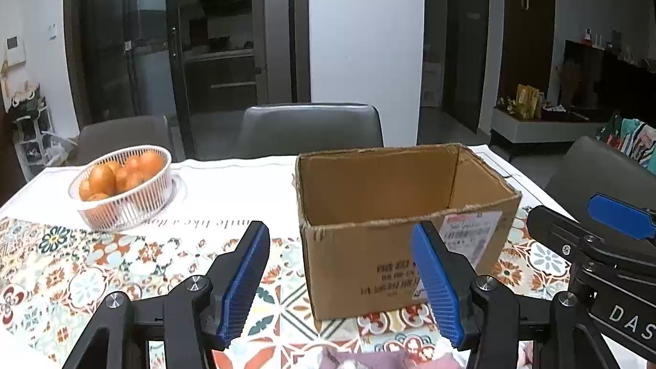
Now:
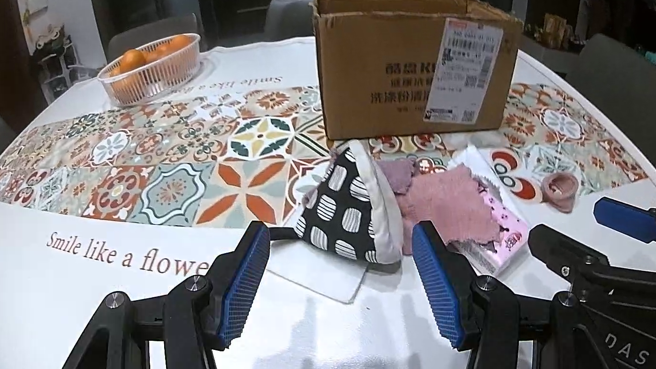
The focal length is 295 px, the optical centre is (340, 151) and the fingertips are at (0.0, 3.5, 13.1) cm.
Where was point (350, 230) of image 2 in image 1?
out of view
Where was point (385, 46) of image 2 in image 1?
[377, 250]
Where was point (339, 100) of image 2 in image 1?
[329, 296]
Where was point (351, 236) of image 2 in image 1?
out of view
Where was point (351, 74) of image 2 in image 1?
[341, 276]
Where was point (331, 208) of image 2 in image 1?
out of view
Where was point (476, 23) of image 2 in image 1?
[476, 212]
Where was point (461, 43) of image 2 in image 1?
[458, 234]
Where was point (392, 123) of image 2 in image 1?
[380, 305]
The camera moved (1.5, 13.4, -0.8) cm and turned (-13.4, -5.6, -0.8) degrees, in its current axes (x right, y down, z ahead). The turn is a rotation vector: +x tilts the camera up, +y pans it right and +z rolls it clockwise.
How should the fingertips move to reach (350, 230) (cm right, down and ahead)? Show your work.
In image 1: out of view, so can't triangulate
Depth ~ 19.7 cm
Right of the camera = (x - centre x) * depth / focal length = (350 - 340) * 19.7 / 295 = 0.7 cm
Down from the camera = (y - centre y) * depth / focal length = (230 - 151) * 19.7 / 295 = 5.3 cm
From the fingertips = (right, down, depth) - fingertips = (0.7, 5.3, 19.7) - (0.0, 3.5, 13.1) = (0.7, 1.8, 6.6) cm
Between the fingers? no
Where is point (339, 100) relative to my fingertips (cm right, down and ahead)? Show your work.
In image 1: (329, 296)
Lens distortion: too large to triangulate
Depth ~ 31.1 cm
Right of the camera = (x - centre x) * depth / focal length = (339 - 340) * 31.1 / 295 = -0.1 cm
Down from the camera = (y - centre y) * depth / focal length = (100 - 151) * 31.1 / 295 = -5.4 cm
From the fingertips = (right, down, depth) - fingertips = (-0.1, -5.4, 31.1) - (0.0, 3.5, 13.1) = (-0.1, -8.9, 18.0) cm
Between the fingers? no
